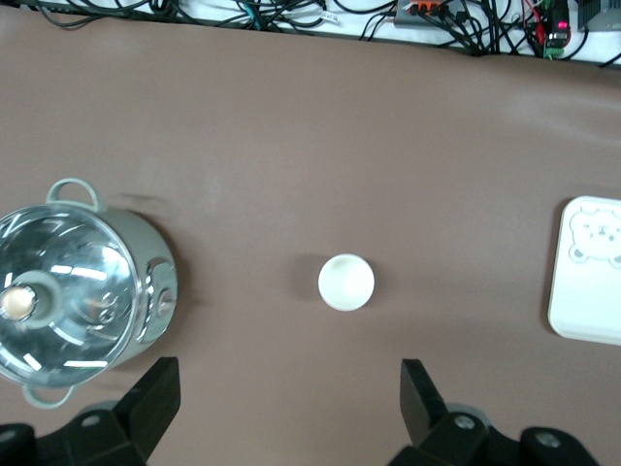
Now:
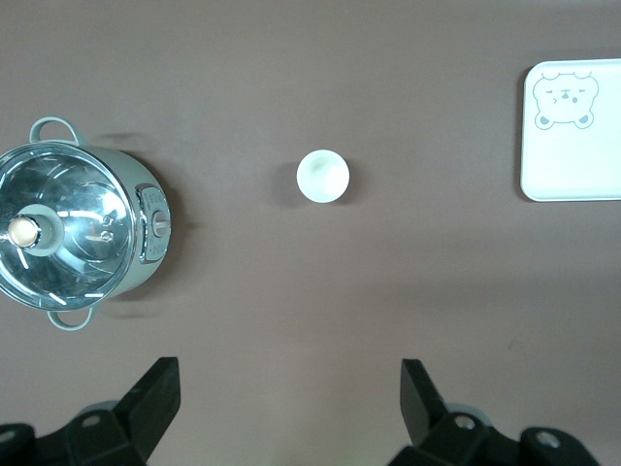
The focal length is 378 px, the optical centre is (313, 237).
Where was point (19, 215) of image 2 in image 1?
[17, 283]
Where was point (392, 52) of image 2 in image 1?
[432, 161]
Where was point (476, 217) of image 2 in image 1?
[498, 342]
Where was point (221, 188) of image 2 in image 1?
[235, 268]
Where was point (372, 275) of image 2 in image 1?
[379, 385]
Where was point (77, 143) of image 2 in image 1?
[95, 208]
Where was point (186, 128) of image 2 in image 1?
[210, 201]
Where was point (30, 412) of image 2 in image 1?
out of view
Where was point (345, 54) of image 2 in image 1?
[385, 155]
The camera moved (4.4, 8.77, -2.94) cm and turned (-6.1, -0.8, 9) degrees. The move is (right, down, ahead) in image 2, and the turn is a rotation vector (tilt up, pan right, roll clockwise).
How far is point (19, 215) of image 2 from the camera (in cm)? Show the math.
In image 1: (17, 283)
Lens distortion: small
Corrected for the turn = (17, 283) rotated by (6.1, 0.8, -9) degrees = (37, 287)
Parallax in y = 287 − 215 = 72 px
Pixels from centre = 287 − 237 = 50 px
Depth = (focal length × move down − pixels from centre × move ahead) ÷ parallax = (378 × 8.77 − 50 × (-2.94)) ÷ 72 = (3315.06 − (-147)) ÷ 72 = 3462.06 ÷ 72 = 48.1 cm
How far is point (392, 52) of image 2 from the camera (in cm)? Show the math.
In image 1: (432, 161)
Lens distortion: small
Corrected for the turn = (432, 161) rotated by (6.1, 0.8, -9) degrees = (424, 99)
Parallax in y = 99 − 52 = 47 px
Pixels from centre = 99 − 237 = -138 px
Depth = (focal length × move down − pixels from centre × move ahead) ÷ parallax = (378 × 8.77 − (-138) × (-2.94)) ÷ 47 = (3315.06 − 405.72) ÷ 47 = 2909.34 ÷ 47 = 61.9 cm
